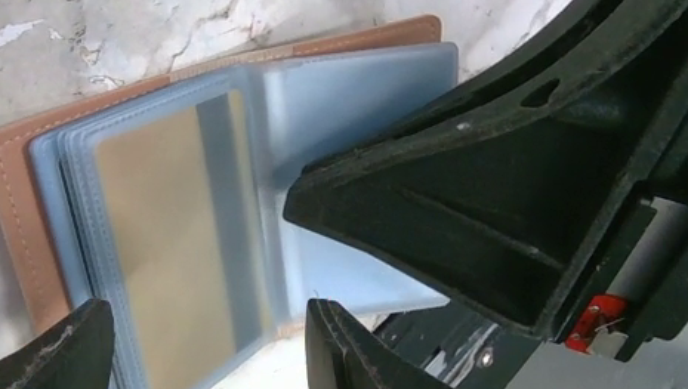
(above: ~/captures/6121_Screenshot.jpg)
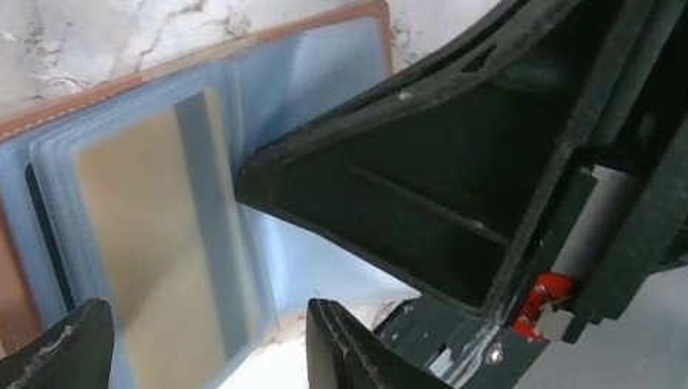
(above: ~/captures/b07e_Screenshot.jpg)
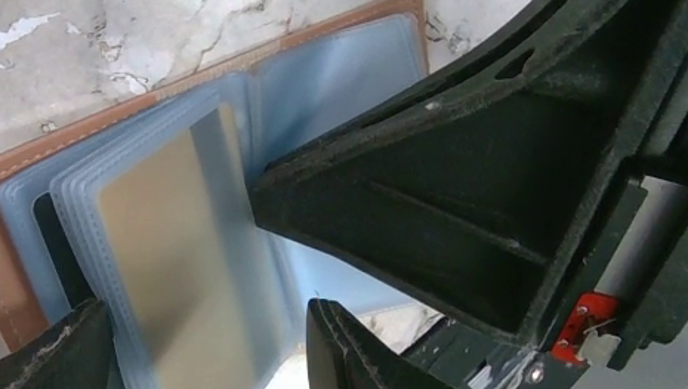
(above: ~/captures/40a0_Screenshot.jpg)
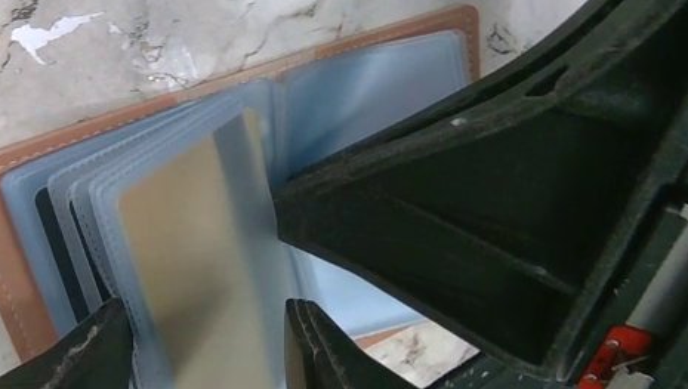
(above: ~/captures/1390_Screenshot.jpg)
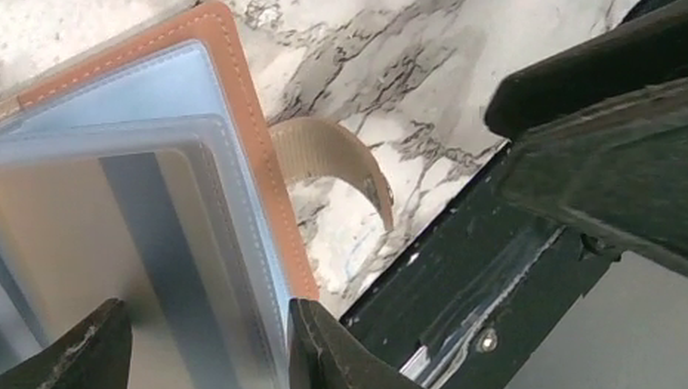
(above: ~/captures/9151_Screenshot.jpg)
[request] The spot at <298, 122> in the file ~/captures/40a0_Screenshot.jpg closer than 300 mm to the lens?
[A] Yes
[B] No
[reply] [A]
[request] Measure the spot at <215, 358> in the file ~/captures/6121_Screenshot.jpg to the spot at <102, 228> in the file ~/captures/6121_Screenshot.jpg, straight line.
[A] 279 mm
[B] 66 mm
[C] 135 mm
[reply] [B]
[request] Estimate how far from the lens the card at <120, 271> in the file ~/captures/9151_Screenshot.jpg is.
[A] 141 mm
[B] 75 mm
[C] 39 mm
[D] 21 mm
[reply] [A]
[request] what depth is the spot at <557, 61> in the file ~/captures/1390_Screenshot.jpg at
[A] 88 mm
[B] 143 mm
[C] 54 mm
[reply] [B]
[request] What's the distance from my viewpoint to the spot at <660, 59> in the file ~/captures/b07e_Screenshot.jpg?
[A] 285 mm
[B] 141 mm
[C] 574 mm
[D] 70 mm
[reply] [B]
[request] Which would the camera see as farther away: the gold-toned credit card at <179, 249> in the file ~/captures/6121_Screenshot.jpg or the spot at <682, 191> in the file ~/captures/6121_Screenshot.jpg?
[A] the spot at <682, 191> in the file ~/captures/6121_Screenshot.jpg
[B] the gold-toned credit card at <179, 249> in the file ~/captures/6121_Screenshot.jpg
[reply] [B]
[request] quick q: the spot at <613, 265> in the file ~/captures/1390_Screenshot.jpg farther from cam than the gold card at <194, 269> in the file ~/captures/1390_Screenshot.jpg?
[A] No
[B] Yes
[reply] [A]
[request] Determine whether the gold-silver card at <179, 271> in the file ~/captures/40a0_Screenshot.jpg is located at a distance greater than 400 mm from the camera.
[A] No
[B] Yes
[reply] [A]
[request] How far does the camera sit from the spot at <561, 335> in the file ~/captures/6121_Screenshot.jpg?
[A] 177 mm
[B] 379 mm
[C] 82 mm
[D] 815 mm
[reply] [A]
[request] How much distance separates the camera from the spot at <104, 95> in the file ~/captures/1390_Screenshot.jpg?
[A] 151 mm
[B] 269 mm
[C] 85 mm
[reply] [A]
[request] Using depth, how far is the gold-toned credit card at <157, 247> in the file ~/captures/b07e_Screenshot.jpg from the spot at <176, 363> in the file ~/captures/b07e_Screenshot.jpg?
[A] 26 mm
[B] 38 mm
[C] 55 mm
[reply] [B]
